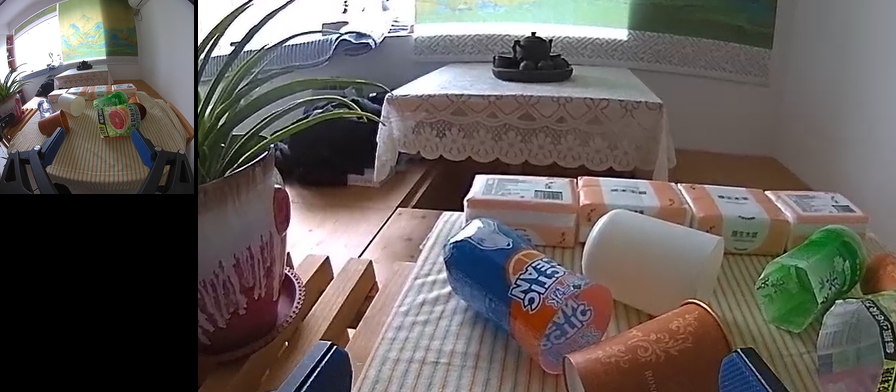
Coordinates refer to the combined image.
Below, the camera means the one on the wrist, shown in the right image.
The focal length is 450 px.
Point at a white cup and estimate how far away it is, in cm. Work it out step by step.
Location: (650, 262)
Edge pixels: (638, 308), (663, 220)
Size in pixels = √((663 − 638)² + (308 − 220)²) = 91 px
Physical size ≈ 6.9 cm
Distance = focal length × physical size / size in pixels = 450 × 6.9 / 91 = 34.1 cm
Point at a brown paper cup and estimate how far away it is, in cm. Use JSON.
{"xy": [650, 366], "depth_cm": 22.2}
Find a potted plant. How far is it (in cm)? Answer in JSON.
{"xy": [200, 255], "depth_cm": 23.7}
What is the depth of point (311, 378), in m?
0.087
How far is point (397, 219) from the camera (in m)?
1.157
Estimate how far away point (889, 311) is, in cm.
22.1
